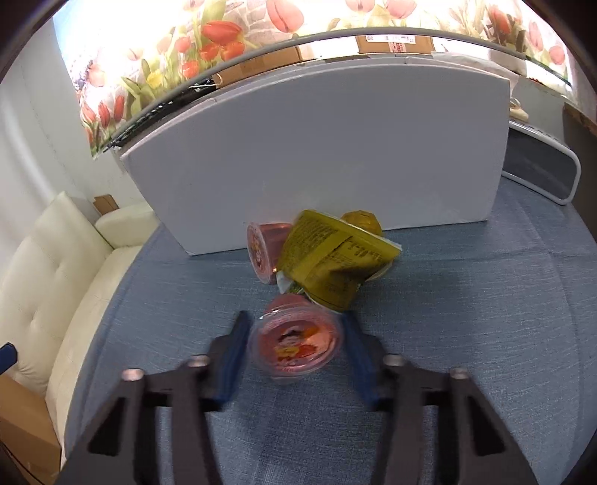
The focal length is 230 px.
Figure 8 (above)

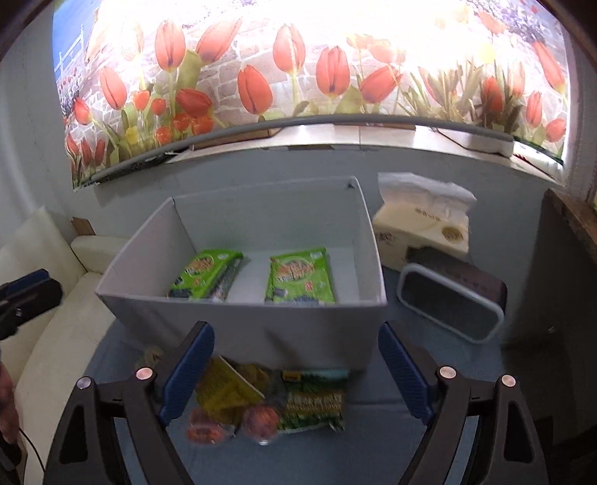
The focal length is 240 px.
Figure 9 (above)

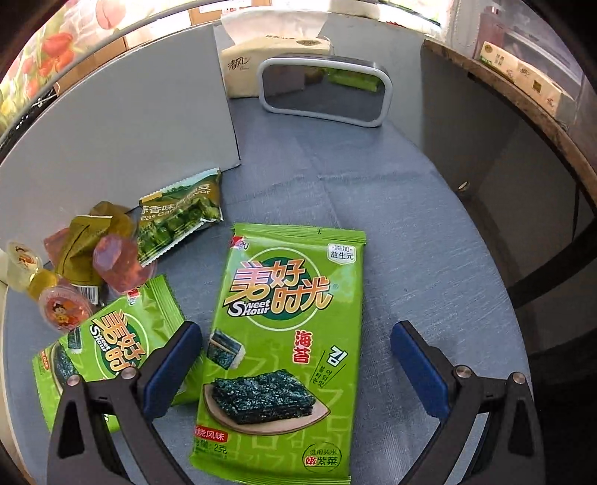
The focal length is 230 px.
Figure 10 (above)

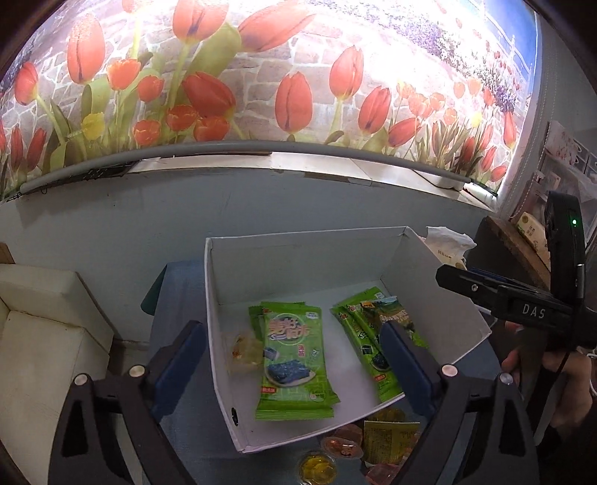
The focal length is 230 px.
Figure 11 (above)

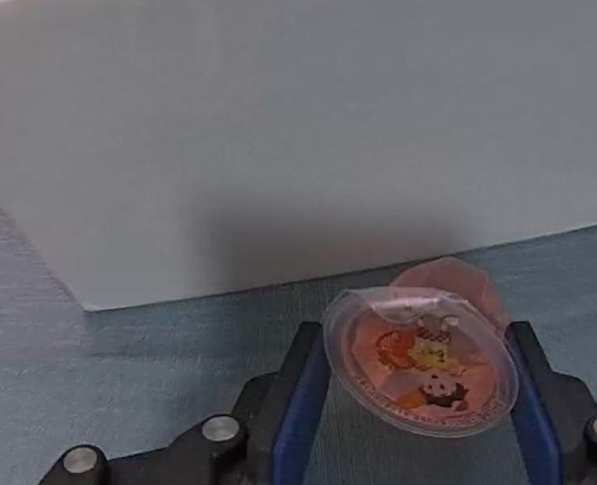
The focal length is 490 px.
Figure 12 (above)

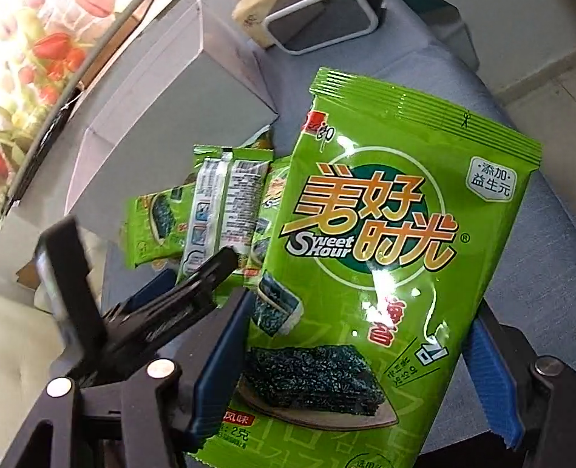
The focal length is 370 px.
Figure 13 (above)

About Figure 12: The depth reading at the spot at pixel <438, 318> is 11 centimeters.
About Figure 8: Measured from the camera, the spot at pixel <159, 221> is 68 centimeters away.
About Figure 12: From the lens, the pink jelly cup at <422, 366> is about 11 centimeters away.
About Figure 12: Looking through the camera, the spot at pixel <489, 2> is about 9 centimeters away.
